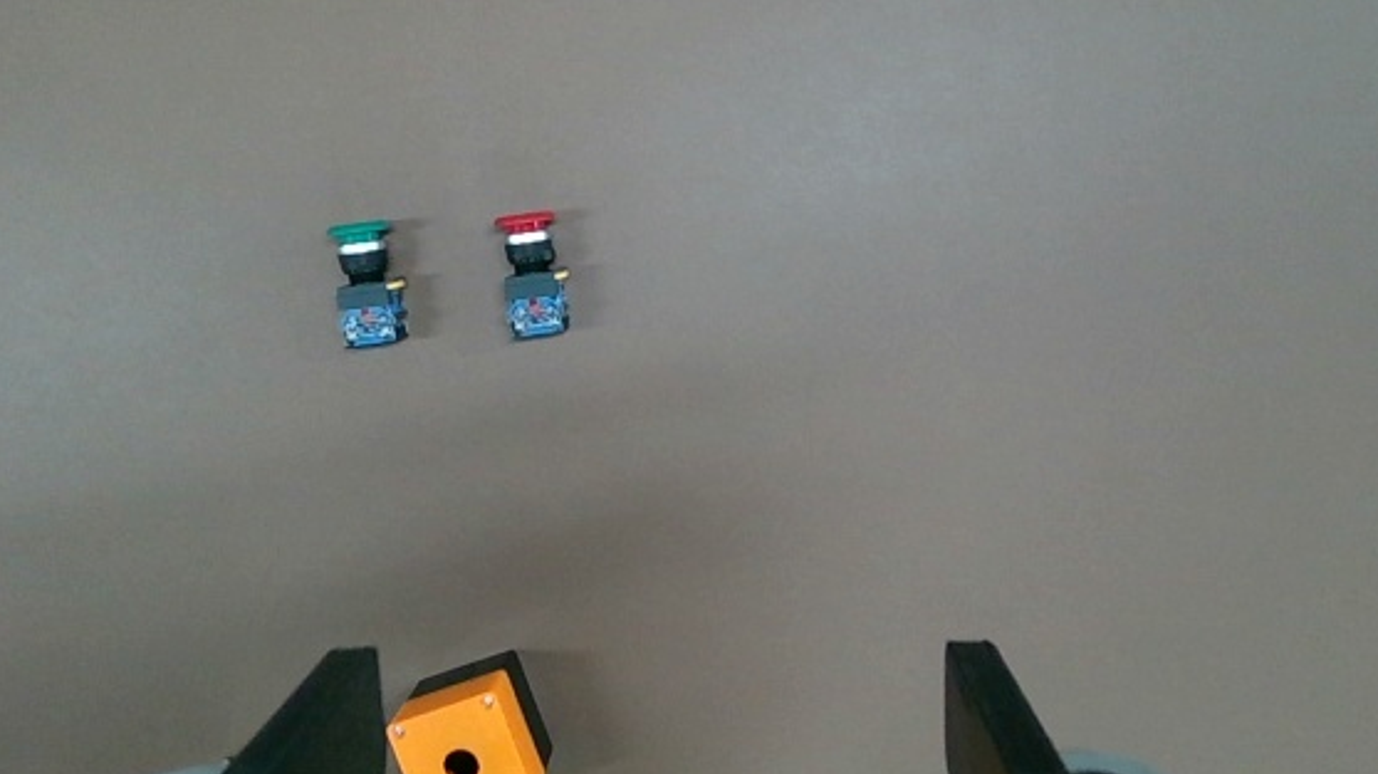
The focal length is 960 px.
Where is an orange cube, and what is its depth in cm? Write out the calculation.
Location: (463, 745)
Edges: (399, 771), (539, 724)
Size in pixels = √((539 − 399)² + (771 − 724)²) = 148 px
Physical size ≈ 8.9 cm
Depth = focal length × physical size / size in pixels = 960 × 8.9 / 148 = 57.7 cm
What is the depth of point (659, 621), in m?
0.64
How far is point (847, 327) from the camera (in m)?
0.63
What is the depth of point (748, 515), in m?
0.64
